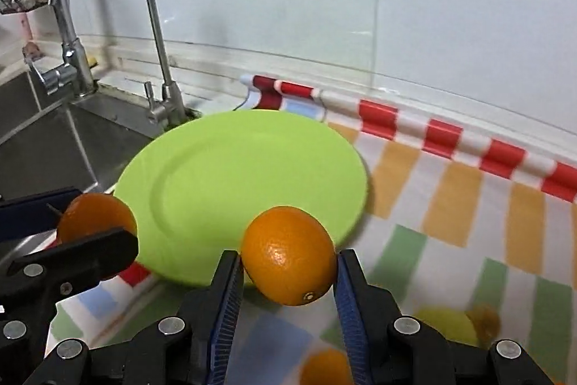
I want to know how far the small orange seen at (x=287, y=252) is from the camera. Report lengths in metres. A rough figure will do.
The small orange seen at (x=287, y=252) sits about 0.11 m away.

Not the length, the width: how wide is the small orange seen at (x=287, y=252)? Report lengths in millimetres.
It measures about 30 mm.

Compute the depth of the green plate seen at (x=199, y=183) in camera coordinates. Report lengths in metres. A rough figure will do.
It's 0.31 m away.

